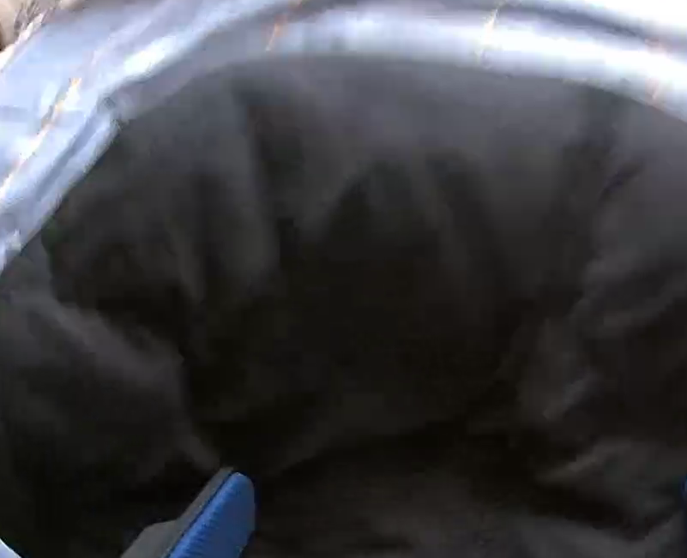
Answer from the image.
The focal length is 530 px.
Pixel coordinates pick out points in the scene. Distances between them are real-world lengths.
The point at (667, 135) and the point at (351, 421) sit about 12.2 centimetres from each other.
The nearer to the camera, of the point at (515, 80) and the point at (667, 135), is the point at (667, 135).
In this image, the depth of the point at (400, 180) is roughly 12.6 centimetres.
From the viewpoint of this photo, the point at (255, 289) is 12.2 centimetres away.
The point at (371, 386) appears at a camera distance of 12.0 centimetres.
Seen from the camera, the point at (351, 421) lies at a depth of 11.9 centimetres.
